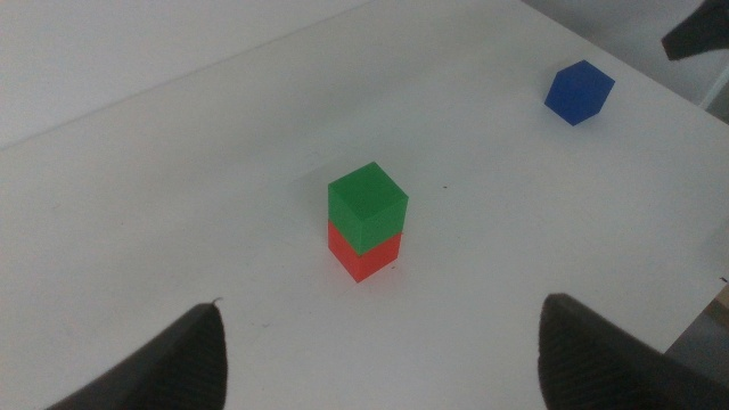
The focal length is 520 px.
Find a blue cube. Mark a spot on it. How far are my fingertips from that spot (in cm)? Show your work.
Where the fingertips would meet: pixel (381, 339), depth ≈ 11.9 cm
Blue cube: pixel (580, 91), depth ≈ 61.0 cm
Ahead = object depth - fingertip depth = 61.0 - 11.9 = 49.1 cm
Right of the fingertips ≈ 25.0 cm
Down from the fingertips ≈ -16.5 cm
Straight-line distance = √(ahead² + right² + down²) = √(49.1² + 25.0² + (-16.5)²) = 57.5 cm
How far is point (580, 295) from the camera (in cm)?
50.7
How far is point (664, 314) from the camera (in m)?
0.50
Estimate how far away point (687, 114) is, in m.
0.68
